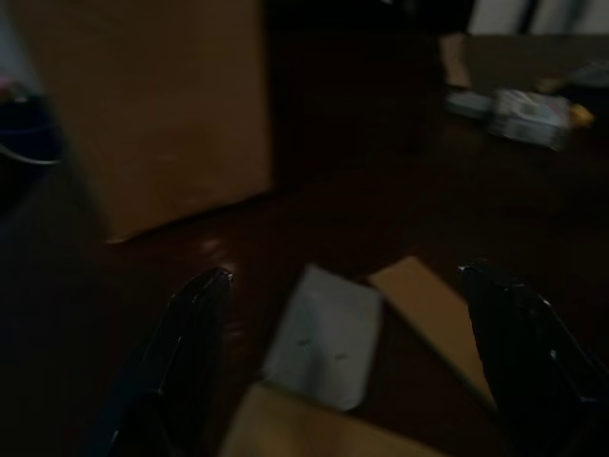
The point at (65,99) lies at roughly 7.9 in from the camera.
The point at (394,310) sits 9.0 in from the camera.
Measured in 3D, the distance from the point at (200,101) to the point at (126,182) is 2.8 in.
The distance from the camera to the point at (92,31) is 7.5 in.
The image puts the point at (126,182) at a depth of 9.6 in.
The estimated distance from the point at (92,31) to the point at (208,118) is 3.0 in.
From the lens, the point at (208,118) is about 9.7 in away.
Seen from the camera, the point at (411,288) lies at a depth of 9.4 in.
